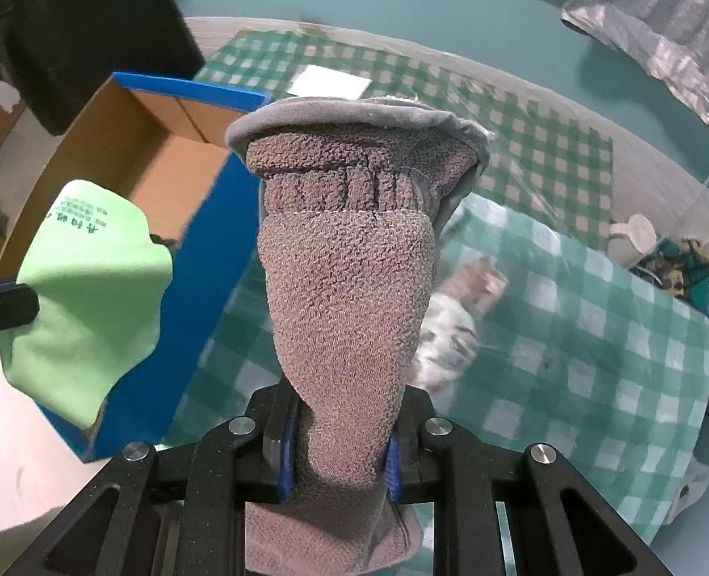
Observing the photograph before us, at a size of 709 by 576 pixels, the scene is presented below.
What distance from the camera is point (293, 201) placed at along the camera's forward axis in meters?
0.081

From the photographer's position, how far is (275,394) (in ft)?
0.296

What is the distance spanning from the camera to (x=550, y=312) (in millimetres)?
286

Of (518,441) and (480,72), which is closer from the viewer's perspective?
(518,441)

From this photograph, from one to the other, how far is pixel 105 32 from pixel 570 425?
1.314 m

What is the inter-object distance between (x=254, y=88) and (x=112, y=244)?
846 millimetres

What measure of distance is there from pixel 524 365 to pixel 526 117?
27.54 inches

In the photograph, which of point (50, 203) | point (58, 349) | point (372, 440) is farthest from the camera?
point (50, 203)

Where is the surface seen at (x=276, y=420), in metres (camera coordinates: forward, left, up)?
(0.080, 0.019, -0.033)

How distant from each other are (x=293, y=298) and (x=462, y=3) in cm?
82.0

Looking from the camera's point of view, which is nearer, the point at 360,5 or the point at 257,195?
the point at 257,195

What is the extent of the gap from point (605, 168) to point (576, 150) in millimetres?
87

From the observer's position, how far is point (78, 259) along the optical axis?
0.418 feet

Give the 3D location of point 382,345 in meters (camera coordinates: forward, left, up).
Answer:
(0.079, -0.006, -0.013)

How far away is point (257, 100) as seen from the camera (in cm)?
23.1

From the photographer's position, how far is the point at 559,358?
0.906 ft

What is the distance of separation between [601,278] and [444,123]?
31.0 centimetres

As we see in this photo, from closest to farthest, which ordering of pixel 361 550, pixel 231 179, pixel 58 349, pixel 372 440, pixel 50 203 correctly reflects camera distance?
pixel 372 440, pixel 361 550, pixel 58 349, pixel 231 179, pixel 50 203

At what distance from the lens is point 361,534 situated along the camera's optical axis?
0.315 ft

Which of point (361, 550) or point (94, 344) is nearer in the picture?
point (361, 550)

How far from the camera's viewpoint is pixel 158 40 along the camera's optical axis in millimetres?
817

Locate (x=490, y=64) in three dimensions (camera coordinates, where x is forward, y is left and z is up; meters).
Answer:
(0.688, -0.344, 0.545)

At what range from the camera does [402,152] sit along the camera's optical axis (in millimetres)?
80
